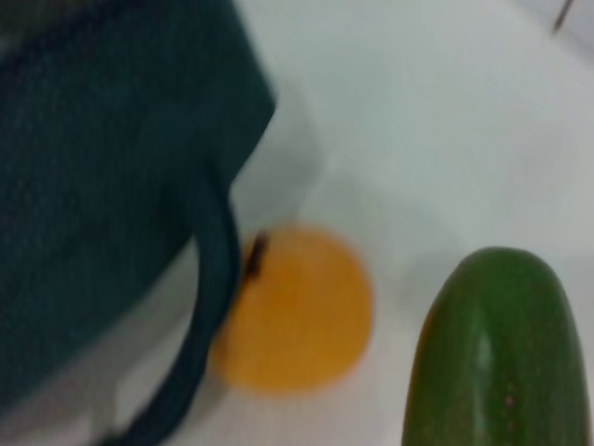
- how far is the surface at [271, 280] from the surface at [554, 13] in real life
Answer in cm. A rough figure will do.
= 22
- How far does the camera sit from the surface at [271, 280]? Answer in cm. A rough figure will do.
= 26
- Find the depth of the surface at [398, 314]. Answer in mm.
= 327
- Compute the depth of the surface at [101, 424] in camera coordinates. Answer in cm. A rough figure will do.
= 30
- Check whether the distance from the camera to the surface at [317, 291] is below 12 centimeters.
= No.
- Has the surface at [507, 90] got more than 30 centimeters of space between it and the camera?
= Yes.
